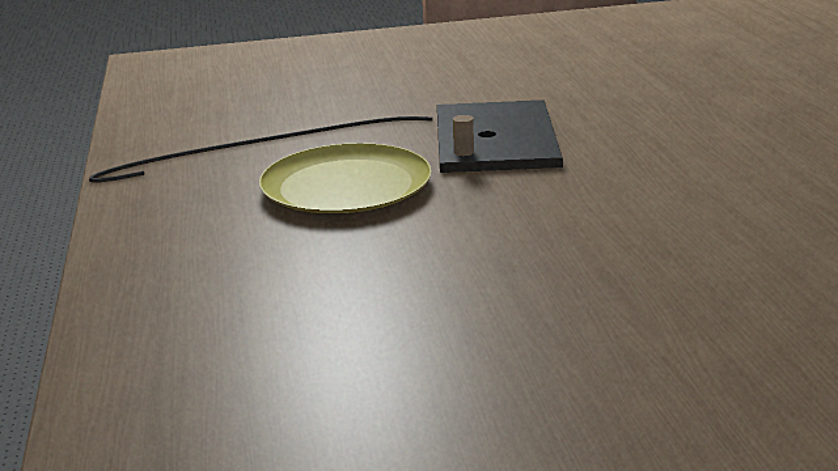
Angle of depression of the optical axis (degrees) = 26
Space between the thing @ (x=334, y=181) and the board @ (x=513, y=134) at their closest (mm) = 10
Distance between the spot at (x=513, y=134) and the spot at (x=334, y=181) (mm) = 174
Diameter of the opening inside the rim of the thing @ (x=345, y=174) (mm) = 140
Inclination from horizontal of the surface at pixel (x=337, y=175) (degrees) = 0
